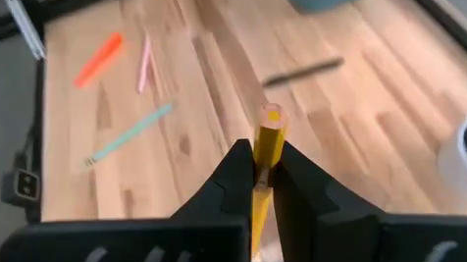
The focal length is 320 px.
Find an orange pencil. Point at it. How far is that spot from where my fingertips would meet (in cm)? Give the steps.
Where the fingertips would meet: pixel (265, 153), depth: about 10.9 cm
Orange pencil: pixel (112, 45), depth: about 66.8 cm
Ahead = object depth - fingertip depth = 66.8 - 10.9 = 55.9 cm
Right of the fingertips: about -26.7 cm
Down from the fingertips: about -13.2 cm
Straight-line distance = sqrt(ahead^2 + right^2 + down^2) = sqrt(55.9^2 + (-26.7)^2 + (-13.2)^2) = 63.3 cm
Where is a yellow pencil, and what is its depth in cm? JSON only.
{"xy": [273, 120], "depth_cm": 8.3}
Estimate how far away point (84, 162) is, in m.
0.53
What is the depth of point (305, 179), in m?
0.08
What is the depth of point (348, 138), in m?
0.47
